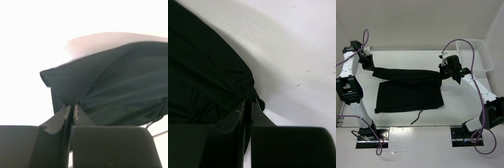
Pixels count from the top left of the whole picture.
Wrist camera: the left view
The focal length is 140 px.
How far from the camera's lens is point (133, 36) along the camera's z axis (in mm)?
299

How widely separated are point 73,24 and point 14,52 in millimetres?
114

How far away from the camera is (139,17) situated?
0.28 meters

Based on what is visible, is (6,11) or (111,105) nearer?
(6,11)

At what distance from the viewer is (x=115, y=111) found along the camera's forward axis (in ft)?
1.27

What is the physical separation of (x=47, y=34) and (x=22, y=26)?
40 mm

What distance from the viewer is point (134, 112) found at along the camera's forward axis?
414 millimetres

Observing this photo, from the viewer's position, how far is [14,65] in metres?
0.24

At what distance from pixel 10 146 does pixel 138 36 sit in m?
0.33

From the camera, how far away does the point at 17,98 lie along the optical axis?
0.877 feet

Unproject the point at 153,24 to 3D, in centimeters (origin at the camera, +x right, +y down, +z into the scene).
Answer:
(15.1, -12.9, 30.4)

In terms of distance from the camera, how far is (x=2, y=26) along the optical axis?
204mm

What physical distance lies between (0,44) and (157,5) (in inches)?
12.08

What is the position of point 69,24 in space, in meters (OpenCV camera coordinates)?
(-0.025, -0.104, 0.240)

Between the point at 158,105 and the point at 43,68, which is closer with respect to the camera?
the point at 43,68

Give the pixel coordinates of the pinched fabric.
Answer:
(72, 91)

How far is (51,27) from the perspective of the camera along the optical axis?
231mm

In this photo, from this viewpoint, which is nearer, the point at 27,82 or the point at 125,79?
the point at 27,82
